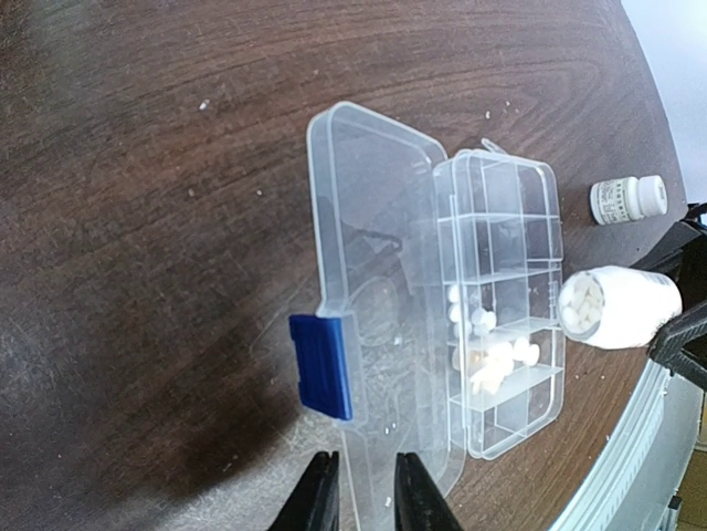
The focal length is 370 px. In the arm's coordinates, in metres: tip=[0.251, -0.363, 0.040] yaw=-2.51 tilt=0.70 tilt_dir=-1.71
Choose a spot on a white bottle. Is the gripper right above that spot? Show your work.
White bottle: pixel (614, 306)
Where the gripper would land: (320, 434)
Offset right in the image ≈ 0.082 m
Offset up in the image ≈ 0.044 m
Image right, in the arm's axes = (cos(yaw), sin(yaw)) = (cos(-2.51), sin(-2.51)) = (-0.807, -0.590)
Image up, in the arm's axes = (-sin(yaw), cos(yaw)) = (0.590, -0.807)
Move = offset right × image right + offset up × image up = 0.082 × (-0.807, -0.590) + 0.044 × (0.590, -0.807) = (-0.040, -0.084) m
New position = tip + move = (0.251, -0.363) + (-0.040, -0.084) = (0.211, -0.447) m
Distance to move = √((-0.040)² + (-0.084)²) = 0.093 m
Lined up (within 0.02 m)? 0.093 ≥ 0.02, so no
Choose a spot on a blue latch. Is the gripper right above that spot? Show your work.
Blue latch: pixel (317, 336)
Where the gripper would land: (320, 434)
Offset right in the image ≈ -0.015 m
Offset up in the image ≈ 0.038 m
Image right, in the arm's axes = (cos(yaw), sin(yaw)) = (cos(-2.51), sin(-2.51)) = (-0.807, -0.590)
Image up, in the arm's axes = (-sin(yaw), cos(yaw)) = (0.590, -0.807)
Move = offset right × image right + offset up × image up = -0.015 × (-0.807, -0.590) + 0.038 × (0.590, -0.807) = (0.035, -0.022) m
New position = tip + move = (0.251, -0.363) + (0.035, -0.022) = (0.286, -0.385) m
Distance to move = √(0.035² + (-0.022)²) = 0.041 m
Lined up (within 0.02 m)? 0.041 ≥ 0.02, so no
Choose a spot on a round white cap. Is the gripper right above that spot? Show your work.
Round white cap: pixel (652, 187)
Where the gripper would land: (320, 434)
Offset right in the image ≈ 0.195 m
Offset up in the image ≈ 0.115 m
Image right, in the arm's axes = (cos(yaw), sin(yaw)) = (cos(-2.51), sin(-2.51)) = (-0.807, -0.590)
Image up, in the arm's axes = (-sin(yaw), cos(yaw)) = (0.590, -0.807)
Move = offset right × image right + offset up × image up = 0.195 × (-0.807, -0.590) + 0.115 × (0.590, -0.807) = (-0.090, -0.208) m
New position = tip + move = (0.251, -0.363) + (-0.090, -0.208) = (0.161, -0.571) m
Distance to move = √((-0.090)² + (-0.208)²) = 0.227 m
Lined up (within 0.02 m)? 0.227 ≥ 0.02, so no
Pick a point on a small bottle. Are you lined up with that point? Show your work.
Small bottle: pixel (630, 198)
Where the gripper would land: (320, 434)
Offset right in the image ≈ 0.190 m
Offset up in the image ≈ 0.109 m
Image right, in the arm's axes = (cos(yaw), sin(yaw)) = (cos(-2.51), sin(-2.51)) = (-0.807, -0.590)
Image up, in the arm's axes = (-sin(yaw), cos(yaw)) = (0.590, -0.807)
Move = offset right × image right + offset up × image up = 0.190 × (-0.807, -0.590) + 0.109 × (0.590, -0.807) = (-0.089, -0.200) m
New position = tip + move = (0.251, -0.363) + (-0.089, -0.200) = (0.162, -0.563) m
Distance to move = √((-0.089)² + (-0.200)²) = 0.219 m
Lined up (within 0.02 m)? 0.219 ≥ 0.02, so no
